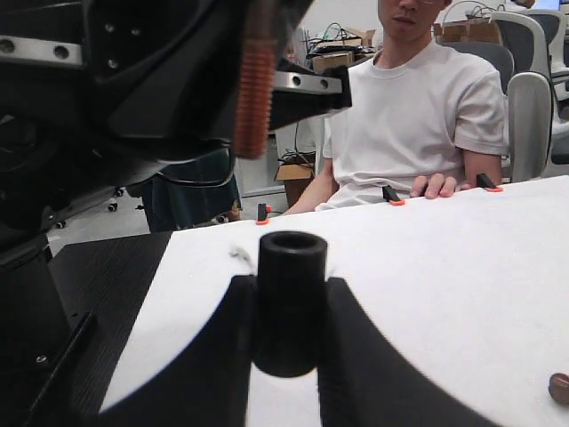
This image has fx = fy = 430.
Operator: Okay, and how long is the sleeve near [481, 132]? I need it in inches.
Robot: 5.4in
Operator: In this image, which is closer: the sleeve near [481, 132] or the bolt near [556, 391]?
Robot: The bolt
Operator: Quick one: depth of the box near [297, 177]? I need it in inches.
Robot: 90.2in
